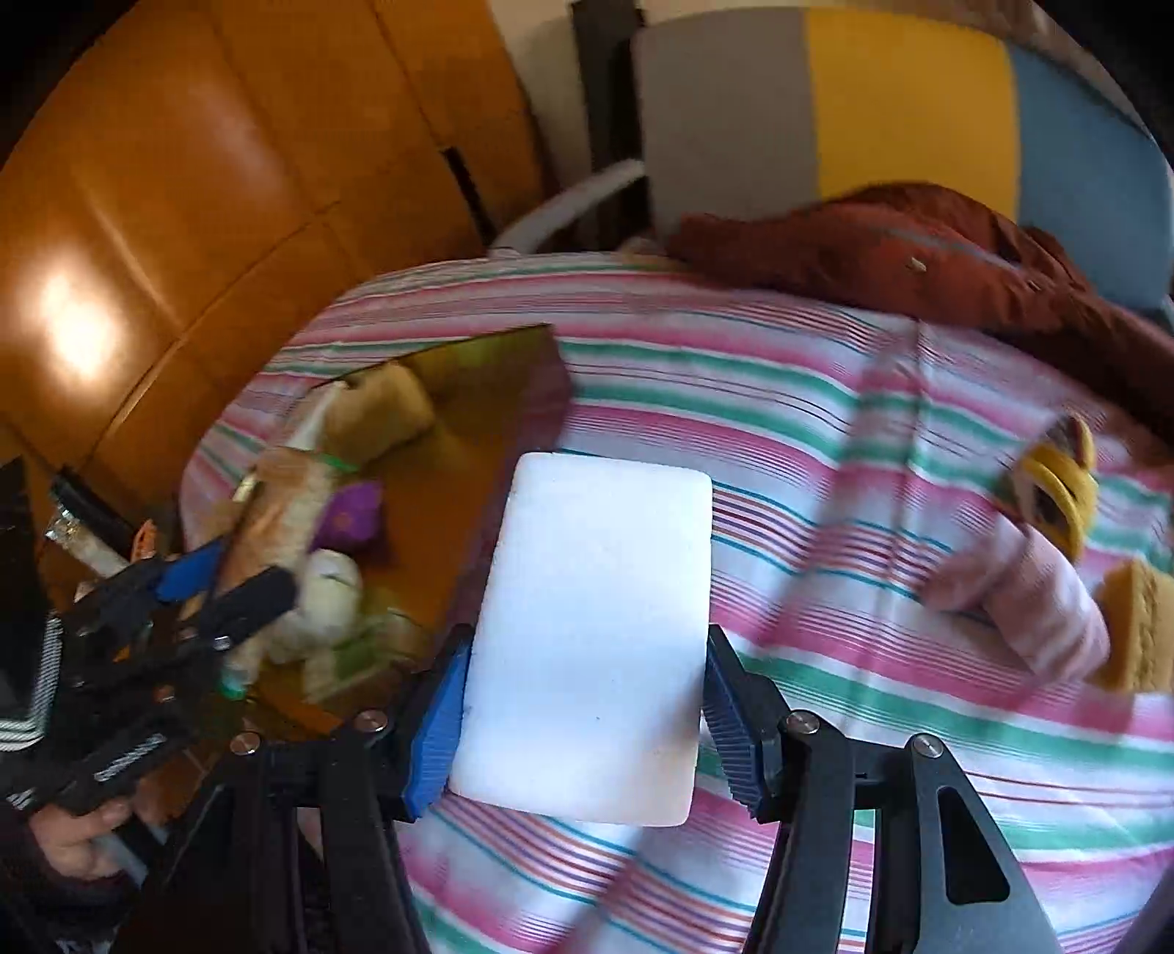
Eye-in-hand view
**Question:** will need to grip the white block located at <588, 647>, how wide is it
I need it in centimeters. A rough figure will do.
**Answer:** 6 centimeters wide.

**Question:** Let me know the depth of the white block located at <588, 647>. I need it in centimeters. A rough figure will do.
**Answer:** It's about 10 centimeters away.

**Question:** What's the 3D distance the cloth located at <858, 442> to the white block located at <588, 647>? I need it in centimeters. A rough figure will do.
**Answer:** They're about 21 centimeters apart.

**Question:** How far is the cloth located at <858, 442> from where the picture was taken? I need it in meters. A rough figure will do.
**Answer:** Depth: 0.22 meters.

